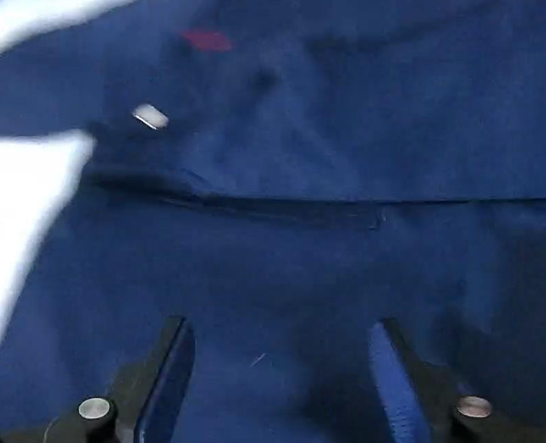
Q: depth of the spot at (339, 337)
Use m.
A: Around 0.203 meters.
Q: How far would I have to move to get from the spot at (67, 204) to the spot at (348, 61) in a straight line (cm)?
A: 24.6 centimeters
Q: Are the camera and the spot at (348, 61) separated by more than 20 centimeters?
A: yes
